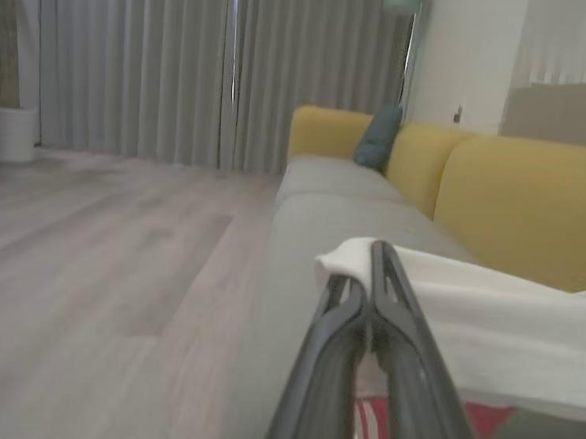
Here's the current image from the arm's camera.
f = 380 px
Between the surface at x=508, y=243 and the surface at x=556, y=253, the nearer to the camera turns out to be the surface at x=556, y=253.
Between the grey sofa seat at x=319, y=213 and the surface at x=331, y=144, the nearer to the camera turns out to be the grey sofa seat at x=319, y=213.
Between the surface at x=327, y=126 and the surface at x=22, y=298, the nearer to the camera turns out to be the surface at x=22, y=298.
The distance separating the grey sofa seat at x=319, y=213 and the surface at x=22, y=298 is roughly 0.90m.
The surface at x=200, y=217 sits 2.20m from the camera.
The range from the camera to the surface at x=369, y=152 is 2.24m.
